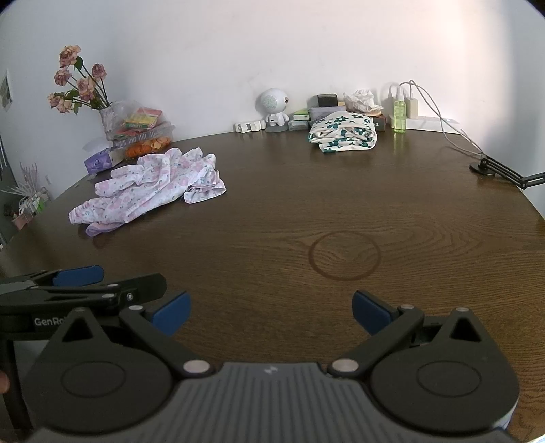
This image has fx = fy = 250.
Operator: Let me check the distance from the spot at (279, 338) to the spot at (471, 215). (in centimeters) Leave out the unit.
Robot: 29.9
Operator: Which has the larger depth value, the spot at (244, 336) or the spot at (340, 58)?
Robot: spot at (340, 58)
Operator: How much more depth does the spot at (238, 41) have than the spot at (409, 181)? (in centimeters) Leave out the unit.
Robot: 26.9
